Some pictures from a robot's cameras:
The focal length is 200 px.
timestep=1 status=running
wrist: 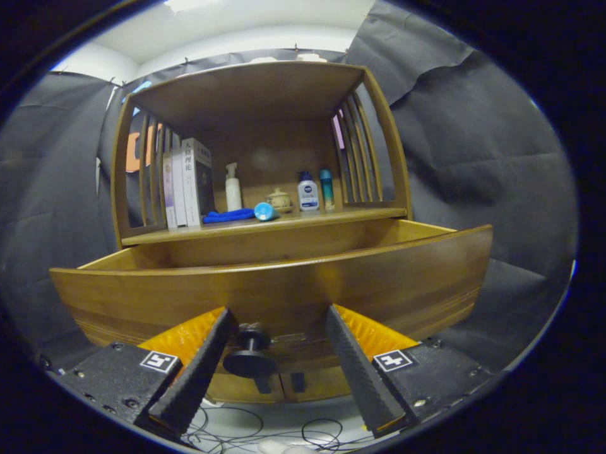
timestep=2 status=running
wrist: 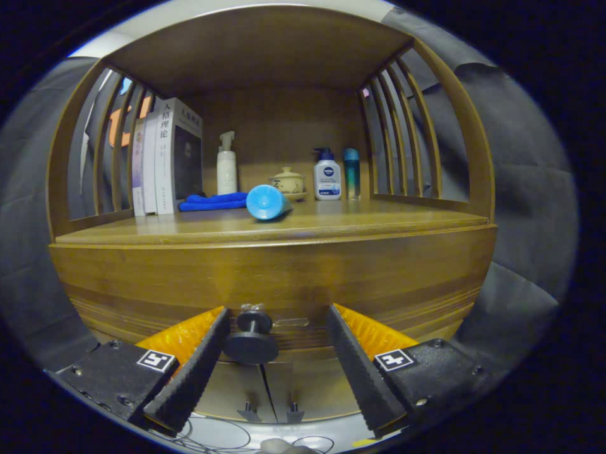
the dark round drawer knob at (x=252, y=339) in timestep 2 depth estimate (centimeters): 10.8
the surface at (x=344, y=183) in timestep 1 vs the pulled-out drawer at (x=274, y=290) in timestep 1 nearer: pulled-out drawer at (x=274, y=290) in timestep 1
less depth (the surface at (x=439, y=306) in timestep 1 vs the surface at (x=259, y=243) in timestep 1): surface at (x=439, y=306) in timestep 1
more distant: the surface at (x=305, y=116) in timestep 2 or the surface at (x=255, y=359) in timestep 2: surface at (x=305, y=116) in timestep 2
